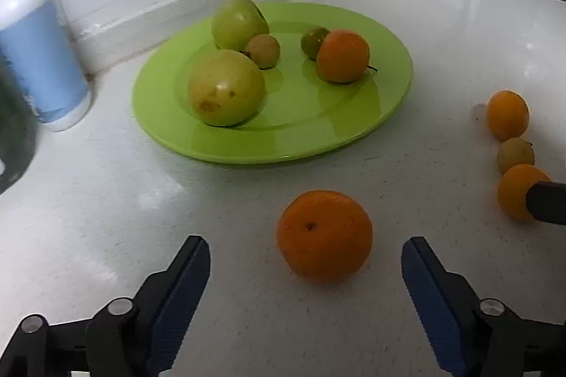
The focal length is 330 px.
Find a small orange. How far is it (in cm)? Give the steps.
Pixel: (323, 232)
Opposite edges: (277, 236), (371, 236)
Span in the image = 371 − 277 = 94 px
Actual span ≈ 4.1 cm
Distance = focal length × actual span / span in the image = 330 × 4.1 / 94 = 14.4 cm
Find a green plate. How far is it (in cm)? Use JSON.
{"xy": [307, 115], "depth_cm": 22.2}
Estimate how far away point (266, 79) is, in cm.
25.5
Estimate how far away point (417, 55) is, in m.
0.283
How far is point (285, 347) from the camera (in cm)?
12.9
